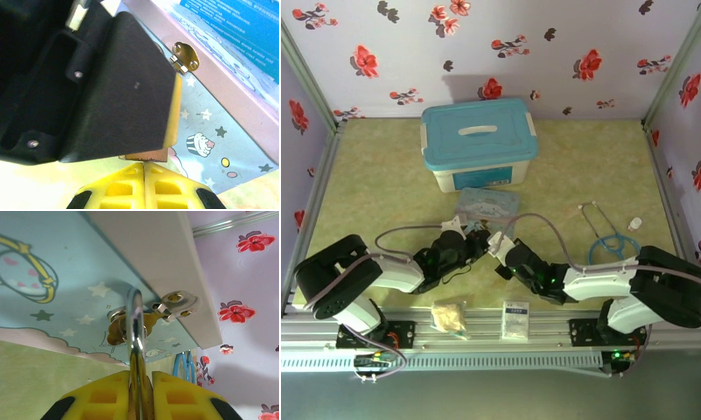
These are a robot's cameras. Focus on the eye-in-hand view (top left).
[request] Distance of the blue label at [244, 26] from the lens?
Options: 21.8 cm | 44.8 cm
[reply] 21.8 cm
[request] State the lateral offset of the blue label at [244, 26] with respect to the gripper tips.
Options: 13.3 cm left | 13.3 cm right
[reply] 13.3 cm right
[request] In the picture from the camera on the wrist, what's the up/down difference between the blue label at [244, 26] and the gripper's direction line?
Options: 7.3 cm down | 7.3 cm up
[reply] 7.3 cm up
